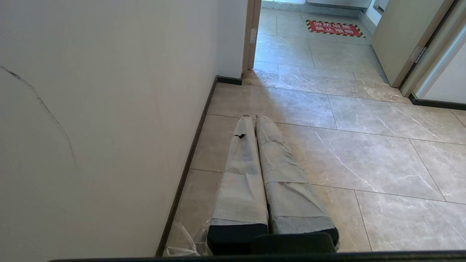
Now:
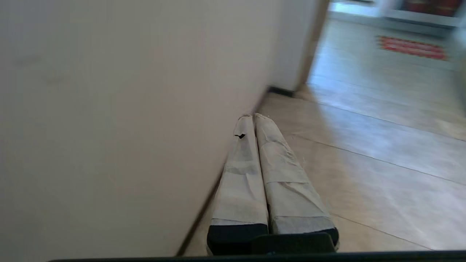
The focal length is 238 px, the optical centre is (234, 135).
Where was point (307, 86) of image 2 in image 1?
[253, 72]
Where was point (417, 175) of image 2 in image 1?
[355, 135]
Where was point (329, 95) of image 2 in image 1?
[273, 78]
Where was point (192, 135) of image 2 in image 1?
[153, 128]
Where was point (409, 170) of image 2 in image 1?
[349, 132]
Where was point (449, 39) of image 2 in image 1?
[362, 18]
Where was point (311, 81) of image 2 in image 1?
[256, 67]
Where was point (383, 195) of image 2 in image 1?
[332, 157]
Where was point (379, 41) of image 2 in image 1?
[306, 25]
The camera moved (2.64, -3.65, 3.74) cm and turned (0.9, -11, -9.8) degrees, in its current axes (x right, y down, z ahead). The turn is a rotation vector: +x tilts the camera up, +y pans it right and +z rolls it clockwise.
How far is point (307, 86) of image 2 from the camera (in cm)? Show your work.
In image 1: (253, 72)
Lens distortion: small
Without the rotation = (253, 72) rotated by (-0.9, 11, 9.8) degrees = (311, 82)
Shift in x = 311 - 307 = 4 px, too small to triangulate
Estimated depth: about 170.8 cm
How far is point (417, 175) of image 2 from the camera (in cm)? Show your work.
In image 1: (355, 135)
Lens distortion: small
Without the rotation = (355, 135) rotated by (-0.9, 11, 9.8) degrees = (417, 167)
Shift in y = 167 - 175 = -8 px, too small to triangulate
Estimated depth: about 116.1 cm
